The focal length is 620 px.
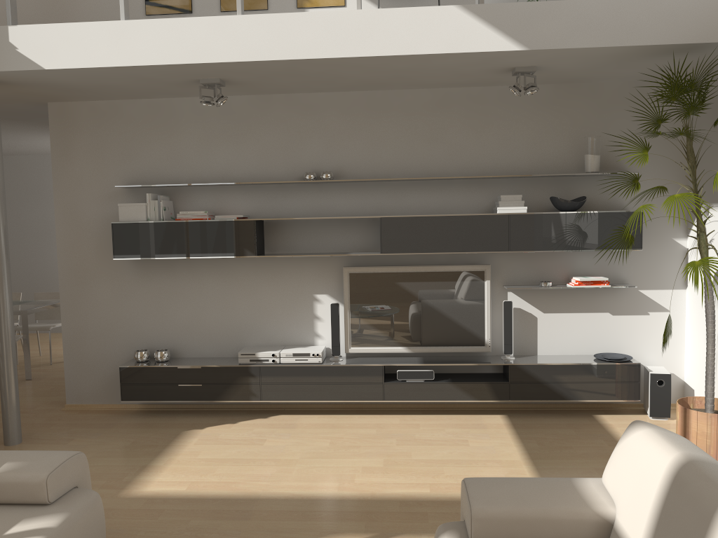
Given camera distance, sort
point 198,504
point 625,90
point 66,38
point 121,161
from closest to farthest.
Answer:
1. point 198,504
2. point 66,38
3. point 625,90
4. point 121,161

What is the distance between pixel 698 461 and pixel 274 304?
384 cm

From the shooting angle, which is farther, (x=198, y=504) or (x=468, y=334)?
(x=468, y=334)

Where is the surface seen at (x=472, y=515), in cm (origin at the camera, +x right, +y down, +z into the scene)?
(42, 91, 229)

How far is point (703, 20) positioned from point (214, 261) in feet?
13.1

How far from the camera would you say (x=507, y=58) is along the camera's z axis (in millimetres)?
4200

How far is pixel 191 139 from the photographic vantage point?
529cm

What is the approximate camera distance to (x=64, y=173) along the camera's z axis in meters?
5.39

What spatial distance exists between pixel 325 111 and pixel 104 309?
2.60m

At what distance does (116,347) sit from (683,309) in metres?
4.85

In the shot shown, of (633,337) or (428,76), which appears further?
(633,337)

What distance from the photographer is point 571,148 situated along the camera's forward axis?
5.09 m

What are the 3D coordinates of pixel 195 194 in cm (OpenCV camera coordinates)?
(-140, -64, 533)

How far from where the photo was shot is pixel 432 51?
4.03 metres

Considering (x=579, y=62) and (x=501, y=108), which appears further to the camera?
(x=501, y=108)

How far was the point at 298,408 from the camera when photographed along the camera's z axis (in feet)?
17.8

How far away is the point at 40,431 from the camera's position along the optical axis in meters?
4.99

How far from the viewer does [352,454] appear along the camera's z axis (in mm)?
4353

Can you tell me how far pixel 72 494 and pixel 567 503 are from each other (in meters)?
2.15

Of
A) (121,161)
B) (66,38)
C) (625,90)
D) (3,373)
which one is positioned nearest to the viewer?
(66,38)

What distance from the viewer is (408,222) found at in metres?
4.93

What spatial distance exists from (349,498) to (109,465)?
175 centimetres

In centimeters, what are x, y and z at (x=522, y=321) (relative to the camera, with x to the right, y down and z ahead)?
(138, 44, 523)
